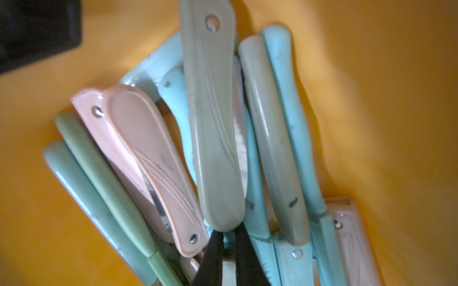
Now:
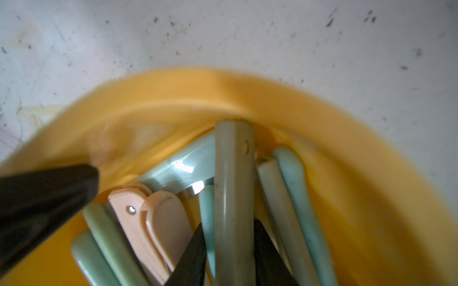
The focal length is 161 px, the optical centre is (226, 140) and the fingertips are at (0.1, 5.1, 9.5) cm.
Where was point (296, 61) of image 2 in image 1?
out of view
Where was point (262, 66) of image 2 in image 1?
out of view
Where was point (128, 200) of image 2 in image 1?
[92, 100]
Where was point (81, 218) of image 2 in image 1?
[53, 128]
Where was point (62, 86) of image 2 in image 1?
out of view
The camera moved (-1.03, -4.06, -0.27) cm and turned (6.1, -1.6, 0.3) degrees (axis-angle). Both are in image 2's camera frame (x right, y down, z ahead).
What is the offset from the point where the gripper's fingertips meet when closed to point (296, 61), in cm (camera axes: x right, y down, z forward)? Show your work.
Same point in image 1: out of view, so can't triangulate
Estimated depth ≈ 8.1 cm
Right of the camera ≈ 3.5 cm
Down from the camera ≈ -3.7 cm
From the fingertips = (right, down, depth) − fingertips = (3.5, -3.7, 8.1) − (0.1, 5.1, 9.5) = (3.4, -8.8, -1.4) cm
Between the fingers? no
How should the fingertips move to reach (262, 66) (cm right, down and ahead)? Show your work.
Same point in image 1: out of view, so can't triangulate
Estimated depth ≈ 8.4 cm
Right of the camera ≈ 1.9 cm
Down from the camera ≈ -3.6 cm
From the fingertips = (right, down, depth) − fingertips = (1.9, -3.6, 8.4) − (0.1, 5.1, 9.5) = (1.8, -8.7, -1.1) cm
Between the fingers? no
